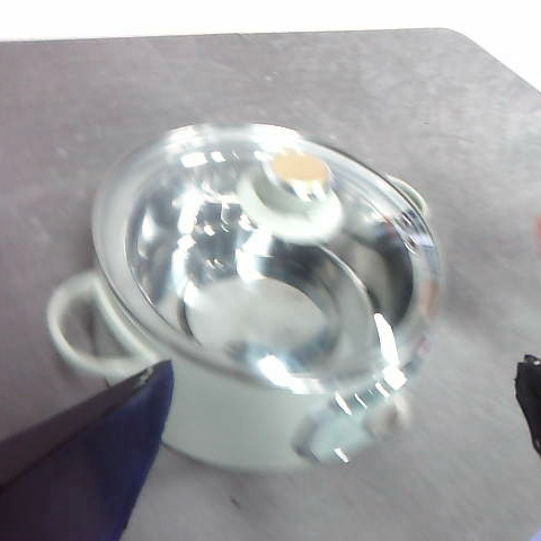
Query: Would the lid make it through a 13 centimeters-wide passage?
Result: Nope
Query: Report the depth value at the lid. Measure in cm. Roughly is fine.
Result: 49
